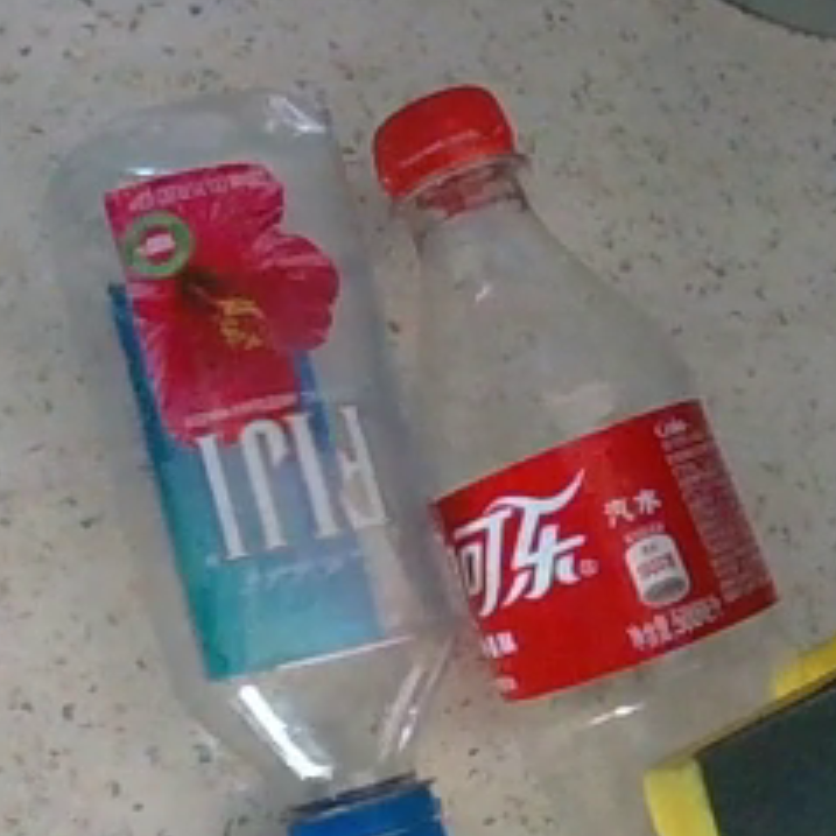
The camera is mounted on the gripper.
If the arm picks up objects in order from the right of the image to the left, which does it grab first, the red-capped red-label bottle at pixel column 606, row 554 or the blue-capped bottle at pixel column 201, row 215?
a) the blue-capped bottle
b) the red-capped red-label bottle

b

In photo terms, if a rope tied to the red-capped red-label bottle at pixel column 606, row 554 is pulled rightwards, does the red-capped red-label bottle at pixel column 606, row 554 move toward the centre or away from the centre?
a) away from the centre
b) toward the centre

a

